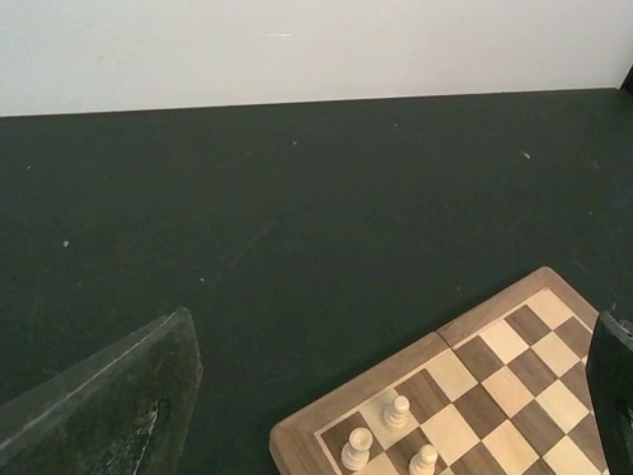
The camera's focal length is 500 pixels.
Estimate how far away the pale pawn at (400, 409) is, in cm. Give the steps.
Actual span ≈ 2.1 cm
Edge pixels: (387, 425), (408, 401)
Span in the image = sqrt((408 - 387)^2 + (425 - 401)^2) = 32 px
Depth = focal length * actual span / span in the image = 500 * 2.1 / 32 = 32.8 cm
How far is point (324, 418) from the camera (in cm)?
32.6
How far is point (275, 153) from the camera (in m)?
0.56
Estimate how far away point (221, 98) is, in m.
0.64
